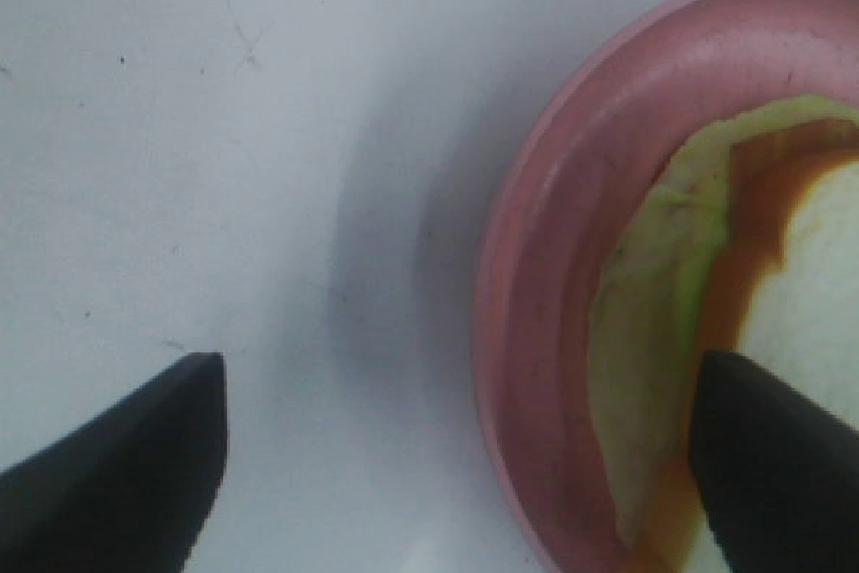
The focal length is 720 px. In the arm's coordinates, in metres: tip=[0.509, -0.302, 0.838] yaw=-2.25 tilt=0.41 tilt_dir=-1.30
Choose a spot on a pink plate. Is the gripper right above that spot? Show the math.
Pink plate: pixel (746, 41)
Spot straight below the gripper: (378, 314)
Offset right in the picture: about 0.112 m
Offset up in the picture: about 0.083 m
Picture right, in the arm's axes = (cos(yaw), sin(yaw)) = (cos(-2.25), sin(-2.25)) = (-0.628, -0.778)
Picture up, in the arm's axes = (-sin(yaw), cos(yaw)) = (0.778, -0.628)
Move = offset right * picture right + offset up * picture up = 0.112 * (-0.628, -0.778) + 0.083 * (0.778, -0.628) = (-0.006, -0.139) m
Target = tip + move = (0.509, -0.302) + (-0.006, -0.139) = (0.503, -0.441) m
Length of the move = sqrt((-0.006)^2 + (-0.139)^2) = 0.139 m
Lined up (within 0.02 m)? 0.139 >= 0.02, so no
